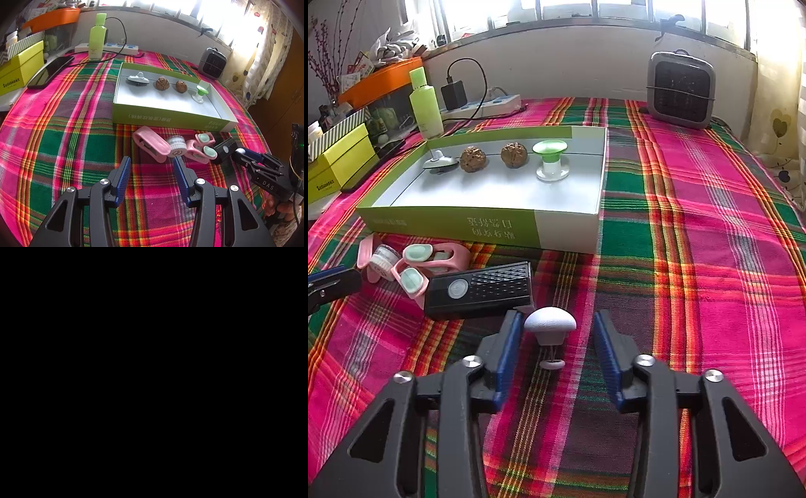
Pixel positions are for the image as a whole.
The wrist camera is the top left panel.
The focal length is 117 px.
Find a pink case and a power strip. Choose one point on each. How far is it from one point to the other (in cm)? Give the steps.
Pink case: at (150, 144), depth: about 12.7 cm
Power strip: at (106, 48), depth: about 32.7 cm
Offset in the image plane: about 34.9 cm
Depth offset = 32.7 - 12.7 = 20.0 cm
Straight-line distance = sqrt(offset in the image plane^2 + depth offset^2) = sqrt(34.9^2 + 20.0^2) = 40.2 cm
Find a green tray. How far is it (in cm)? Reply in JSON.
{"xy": [171, 116], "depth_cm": 15.8}
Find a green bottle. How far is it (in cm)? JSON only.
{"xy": [97, 38], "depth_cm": 22.6}
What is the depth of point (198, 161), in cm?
15.4
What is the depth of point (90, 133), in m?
0.14
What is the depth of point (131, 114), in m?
0.15
